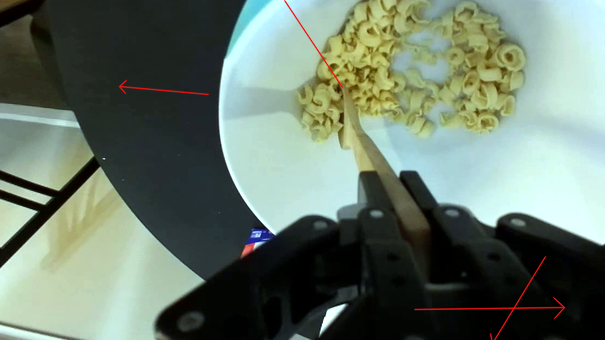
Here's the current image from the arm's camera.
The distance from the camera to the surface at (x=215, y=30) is 41.6cm.
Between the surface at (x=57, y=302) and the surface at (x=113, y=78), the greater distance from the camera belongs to the surface at (x=57, y=302).
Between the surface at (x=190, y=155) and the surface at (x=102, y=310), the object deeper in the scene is the surface at (x=102, y=310).
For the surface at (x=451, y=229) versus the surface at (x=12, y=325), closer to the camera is the surface at (x=451, y=229).
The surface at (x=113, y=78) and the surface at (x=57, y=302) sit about 92.4cm from each other.
